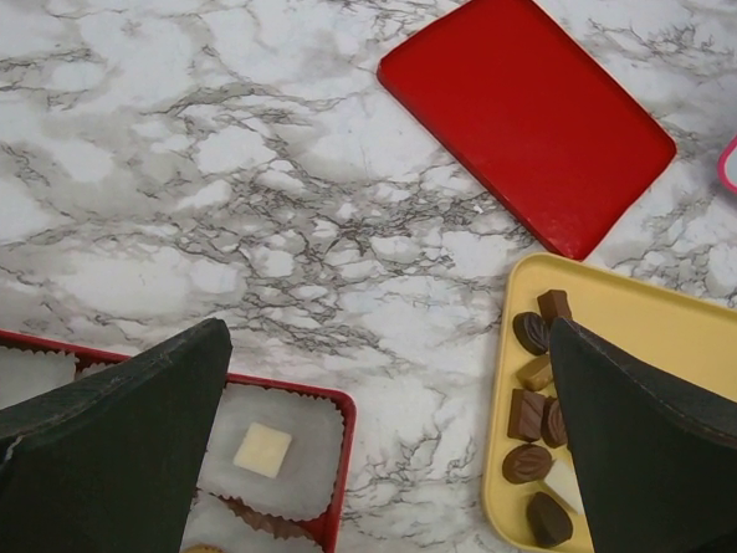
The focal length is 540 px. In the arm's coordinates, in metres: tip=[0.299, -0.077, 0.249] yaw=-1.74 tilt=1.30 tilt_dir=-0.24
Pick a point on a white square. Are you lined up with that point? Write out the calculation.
White square: at (264, 447)
Going straight down, the gripper lands at: (308, 427)
Offset right in the picture ≈ -0.026 m
Offset up in the picture ≈ -0.014 m
Picture right, in the arm's axes = (cos(yaw), sin(yaw)) = (cos(-1.74), sin(-1.74)) = (-0.168, -0.986)
Picture up, in the arm's axes = (-sin(yaw), cos(yaw)) = (0.986, -0.168)
Move = offset right × picture right + offset up × picture up = -0.026 × (-0.168, -0.986) + (-0.014) × (0.986, -0.168) = (-0.009, 0.028) m
Goal = tip + move = (0.299, -0.077) + (-0.009, 0.028) = (0.290, -0.049) m
Length of the move = √((-0.009)² + 0.028²) = 0.029 m
Lined up (within 0.02 m)? 0.029 ≥ 0.02, so no
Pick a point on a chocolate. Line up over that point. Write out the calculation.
Chocolate: at (527, 461)
Going straight down, the gripper lands at: (308, 427)
Offset right in the picture ≈ 0.151 m
Offset up in the picture ≈ -0.020 m
Picture right, in the arm's axes = (cos(yaw), sin(yaw)) = (cos(-1.74), sin(-1.74)) = (-0.168, -0.986)
Picture up, in the arm's axes = (-sin(yaw), cos(yaw)) = (0.986, -0.168)
Move = offset right × picture right + offset up × picture up = 0.151 × (-0.168, -0.986) + (-0.020) × (0.986, -0.168) = (-0.045, -0.146) m
Goal = tip + move = (0.299, -0.077) + (-0.045, -0.146) = (0.254, -0.223) m
Length of the move = √((-0.045)² + (-0.146)²) = 0.153 m
Lined up before moving (within 0.02 m)? 0.153 ≥ 0.02, so no
